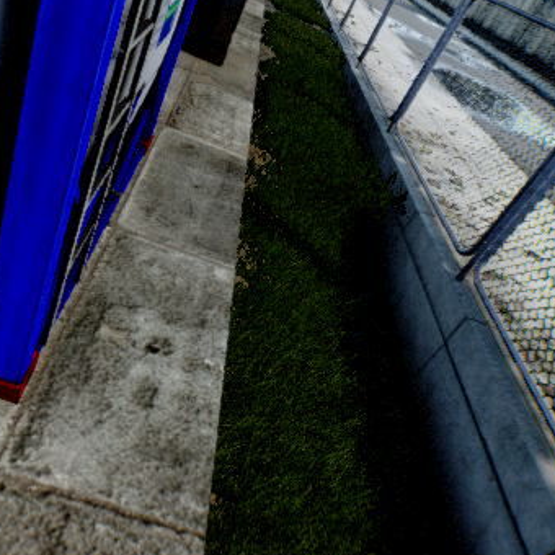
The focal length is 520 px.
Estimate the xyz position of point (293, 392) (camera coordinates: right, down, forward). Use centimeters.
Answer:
(9, 86, 407)

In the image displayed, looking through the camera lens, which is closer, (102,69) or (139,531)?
(102,69)

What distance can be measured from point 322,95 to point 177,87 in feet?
10.4

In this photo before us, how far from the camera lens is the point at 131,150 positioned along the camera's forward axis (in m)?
3.65

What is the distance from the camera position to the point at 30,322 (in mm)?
1979

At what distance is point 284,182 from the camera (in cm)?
608

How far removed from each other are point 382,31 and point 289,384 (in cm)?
1727

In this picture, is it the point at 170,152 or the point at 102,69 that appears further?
the point at 170,152

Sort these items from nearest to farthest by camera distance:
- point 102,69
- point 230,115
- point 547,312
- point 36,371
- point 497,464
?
point 102,69 < point 36,371 < point 497,464 < point 547,312 < point 230,115

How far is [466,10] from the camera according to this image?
7.10 meters

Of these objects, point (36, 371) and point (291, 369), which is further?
point (291, 369)

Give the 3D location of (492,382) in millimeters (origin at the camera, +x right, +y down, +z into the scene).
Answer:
(1555, 763, 4203)

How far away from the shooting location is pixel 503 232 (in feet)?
15.8

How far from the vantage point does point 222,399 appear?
137 inches

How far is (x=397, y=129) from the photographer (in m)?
7.89

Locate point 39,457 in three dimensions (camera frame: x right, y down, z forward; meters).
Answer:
(-1.01, 0.75, 2.14)

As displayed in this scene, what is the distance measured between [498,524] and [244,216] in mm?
3251

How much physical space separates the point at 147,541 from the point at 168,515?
0.47 ft

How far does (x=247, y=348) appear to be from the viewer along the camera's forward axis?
400cm

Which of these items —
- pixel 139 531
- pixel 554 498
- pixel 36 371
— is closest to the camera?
pixel 139 531

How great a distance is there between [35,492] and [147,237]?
1.93 meters

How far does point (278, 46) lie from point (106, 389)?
9081 mm

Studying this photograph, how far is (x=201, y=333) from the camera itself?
10.3ft
